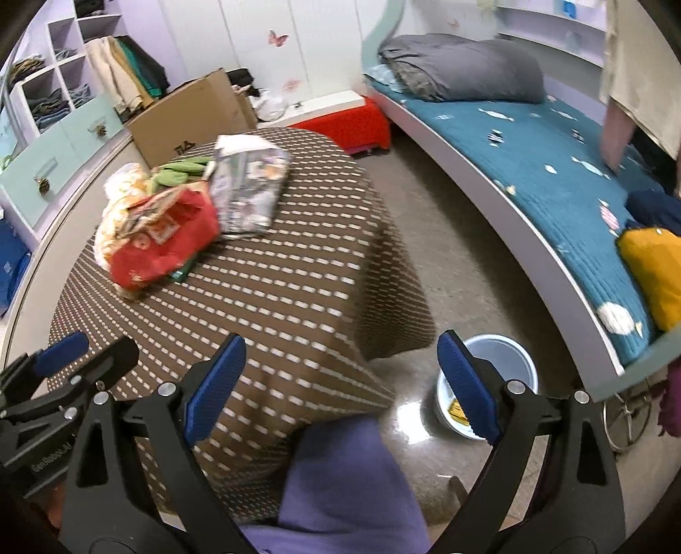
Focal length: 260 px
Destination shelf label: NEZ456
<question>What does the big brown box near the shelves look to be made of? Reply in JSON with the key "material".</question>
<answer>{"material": "cardboard"}</answer>
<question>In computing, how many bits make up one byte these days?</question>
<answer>Eight bits</answer>
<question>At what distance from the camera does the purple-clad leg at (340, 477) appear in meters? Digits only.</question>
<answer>0.258</answer>
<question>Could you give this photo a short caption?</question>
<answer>Bedroom with a cloth-covered table</answer>
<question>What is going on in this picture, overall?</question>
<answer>A gripper's dark arms with blue pads reach into a bedroom that has a bed, a table under a patterned brown cloth with bags on it, and a bin on the floor.</answer>
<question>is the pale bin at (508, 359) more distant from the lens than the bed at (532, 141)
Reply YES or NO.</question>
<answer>NO</answer>
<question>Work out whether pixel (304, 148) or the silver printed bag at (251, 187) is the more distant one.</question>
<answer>pixel (304, 148)</answer>
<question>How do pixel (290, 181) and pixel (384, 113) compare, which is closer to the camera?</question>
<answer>pixel (290, 181)</answer>
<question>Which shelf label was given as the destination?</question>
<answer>NEZ456</answer>
